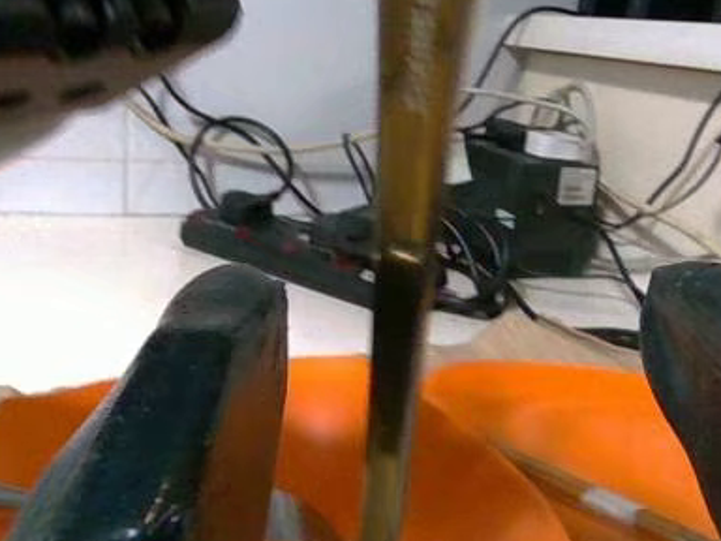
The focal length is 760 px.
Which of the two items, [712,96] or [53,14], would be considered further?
[712,96]

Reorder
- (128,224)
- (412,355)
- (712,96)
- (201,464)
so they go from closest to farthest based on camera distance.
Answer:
1. (201,464)
2. (412,355)
3. (712,96)
4. (128,224)

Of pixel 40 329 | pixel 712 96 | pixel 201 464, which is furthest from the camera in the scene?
pixel 712 96

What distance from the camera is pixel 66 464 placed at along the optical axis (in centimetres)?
6.5

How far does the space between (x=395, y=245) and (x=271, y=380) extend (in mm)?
25

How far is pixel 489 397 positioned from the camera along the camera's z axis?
17.13 inches

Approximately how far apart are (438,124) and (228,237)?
1.974 feet

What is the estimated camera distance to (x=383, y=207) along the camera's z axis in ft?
0.25

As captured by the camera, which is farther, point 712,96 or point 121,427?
point 712,96

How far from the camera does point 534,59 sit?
82.8 centimetres

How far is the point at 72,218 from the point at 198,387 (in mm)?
726

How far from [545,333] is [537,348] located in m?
0.03

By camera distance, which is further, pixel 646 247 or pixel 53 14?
pixel 646 247

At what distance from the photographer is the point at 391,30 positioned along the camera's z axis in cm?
6.7

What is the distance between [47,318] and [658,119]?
0.52 m

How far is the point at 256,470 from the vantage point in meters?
0.08

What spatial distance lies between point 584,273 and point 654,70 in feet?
0.65

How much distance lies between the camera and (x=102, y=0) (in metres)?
0.09

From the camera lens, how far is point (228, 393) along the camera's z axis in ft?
0.23

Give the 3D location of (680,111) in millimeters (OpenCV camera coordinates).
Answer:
(279, -138, 631)

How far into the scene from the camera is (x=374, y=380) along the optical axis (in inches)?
3.50

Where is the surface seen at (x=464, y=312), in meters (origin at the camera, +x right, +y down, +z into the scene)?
(0.082, 0.032, 0.588)

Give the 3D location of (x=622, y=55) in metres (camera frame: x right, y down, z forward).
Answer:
(0.243, -0.199, 0.673)
